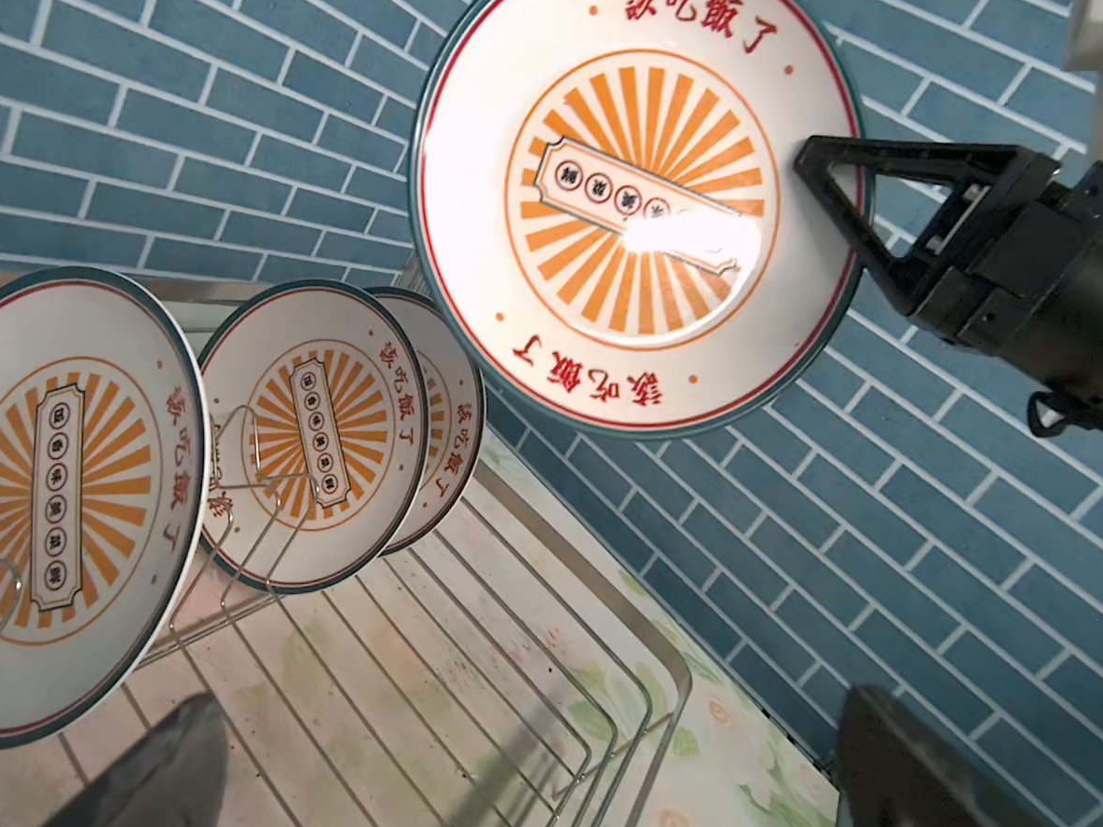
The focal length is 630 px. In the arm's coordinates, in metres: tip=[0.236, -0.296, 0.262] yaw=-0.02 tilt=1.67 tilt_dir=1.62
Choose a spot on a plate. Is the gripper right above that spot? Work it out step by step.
Plate: at (60, 400)
Going straight down, the gripper lands: below the picture
Gap right in the picture ≈ -0.160 m
Gap up in the picture ≈ 0.190 m
Picture right, in the arm's axes = (cos(yaw), sin(yaw)) = (cos(-0.02), sin(-0.02)) = (1.000, -0.020)
Picture up, in the arm's axes = (-sin(yaw), cos(yaw)) = (0.020, 1.000)
Move = gap right × picture right + gap up × picture up = -0.160 × (1.000, -0.020) + 0.190 × (0.020, 1.000) = (-0.156, 0.193) m
New position = tip + move = (0.236, -0.296) + (-0.156, 0.193) = (0.080, -0.103) m
Length of the move = √((-0.156)² + 0.193²) = 0.248 m
Lined up (within 0.02 m)? 0.248 ≥ 0.02, so no
